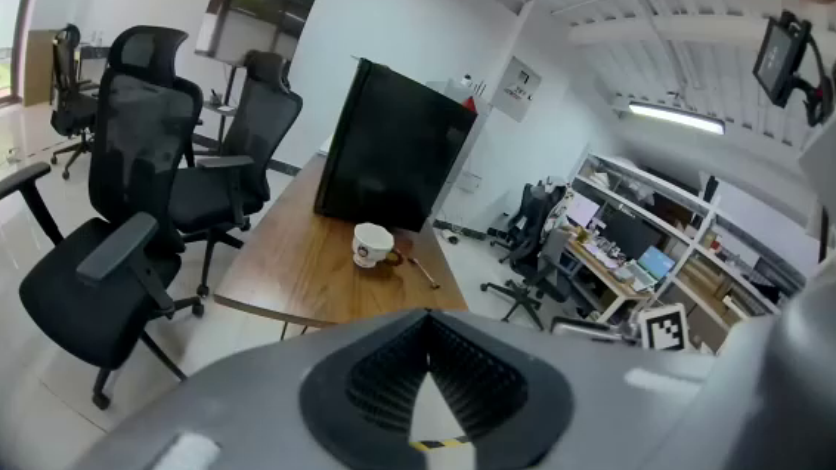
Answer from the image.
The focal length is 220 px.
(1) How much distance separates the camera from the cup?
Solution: 52.2 cm
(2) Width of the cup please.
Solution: 10.3 cm
